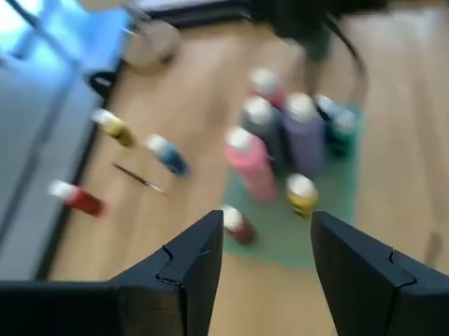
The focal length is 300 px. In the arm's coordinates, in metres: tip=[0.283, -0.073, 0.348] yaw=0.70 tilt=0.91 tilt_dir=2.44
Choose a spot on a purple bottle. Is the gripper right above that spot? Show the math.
Purple bottle: at (303, 121)
Spot straight below the gripper: (304, 316)
Error right in the picture ≈ 0.027 m
Error up in the picture ≈ 0.203 m
Picture right, in the arm's axes = (cos(yaw), sin(yaw)) = (cos(0.70), sin(0.70)) = (0.765, 0.644)
Picture up, in the arm's axes = (-sin(yaw), cos(yaw)) = (-0.644, 0.765)
Move = error right × picture right + error up × picture up = 0.027 × (0.765, 0.644) + 0.203 × (-0.644, 0.765) = (-0.110, 0.173) m
Goal = tip + move = (0.283, -0.073) + (-0.110, 0.173) = (0.173, 0.100) m
Length of the move = √((-0.110)² + 0.173²) = 0.205 m
Lined up (within 0.02 m)? 0.205 ≥ 0.02, so no
